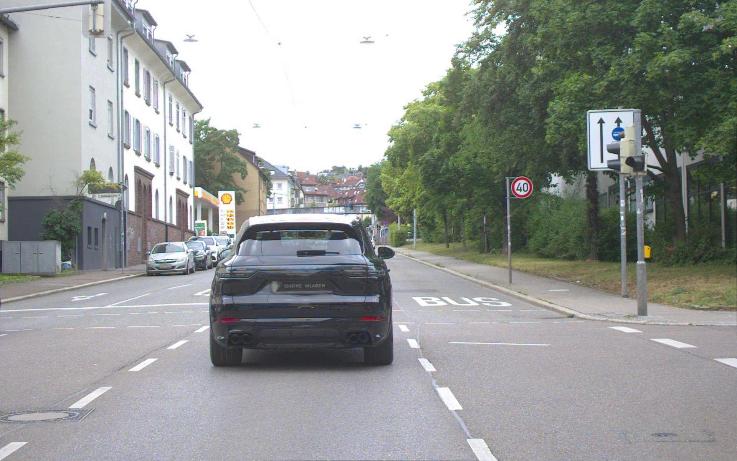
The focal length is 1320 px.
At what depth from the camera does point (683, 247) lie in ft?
131

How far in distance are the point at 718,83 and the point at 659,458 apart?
20.3 m

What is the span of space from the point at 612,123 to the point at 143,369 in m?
15.9

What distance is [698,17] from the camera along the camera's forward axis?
26.2m

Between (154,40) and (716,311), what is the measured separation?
48319mm

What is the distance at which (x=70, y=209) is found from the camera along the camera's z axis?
52652 mm

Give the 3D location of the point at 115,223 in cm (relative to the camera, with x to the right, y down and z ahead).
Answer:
(-1130, -13, 5930)

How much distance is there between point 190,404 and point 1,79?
42726 mm

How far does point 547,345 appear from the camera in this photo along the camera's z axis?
55.3 ft

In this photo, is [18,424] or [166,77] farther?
[166,77]

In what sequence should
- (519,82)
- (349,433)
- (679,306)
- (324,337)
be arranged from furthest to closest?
1. (519,82)
2. (679,306)
3. (324,337)
4. (349,433)

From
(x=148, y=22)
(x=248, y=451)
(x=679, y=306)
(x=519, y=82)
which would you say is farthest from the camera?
(x=148, y=22)

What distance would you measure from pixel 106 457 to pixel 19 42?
47.9 meters

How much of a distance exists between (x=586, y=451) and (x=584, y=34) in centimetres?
2233

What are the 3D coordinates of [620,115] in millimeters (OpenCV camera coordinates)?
(5320, -2301, 27547)

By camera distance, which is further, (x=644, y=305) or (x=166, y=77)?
(x=166, y=77)

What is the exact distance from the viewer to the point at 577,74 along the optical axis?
32.7 metres

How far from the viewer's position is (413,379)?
42.5 feet

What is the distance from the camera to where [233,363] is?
543 inches

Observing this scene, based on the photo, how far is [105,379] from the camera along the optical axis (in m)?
13.2

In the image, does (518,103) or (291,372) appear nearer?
(291,372)

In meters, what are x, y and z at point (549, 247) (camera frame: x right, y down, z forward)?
(8.09, 0.97, 57.92)

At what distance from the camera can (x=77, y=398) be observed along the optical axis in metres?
11.7
